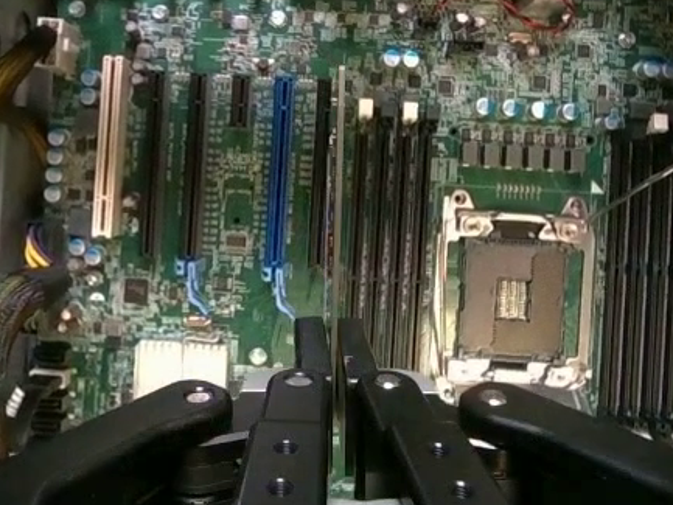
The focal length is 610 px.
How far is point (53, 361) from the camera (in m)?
0.293
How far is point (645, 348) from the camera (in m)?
0.290
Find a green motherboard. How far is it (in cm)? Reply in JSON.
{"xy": [505, 121], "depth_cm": 29.7}
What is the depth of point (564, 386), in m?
0.291
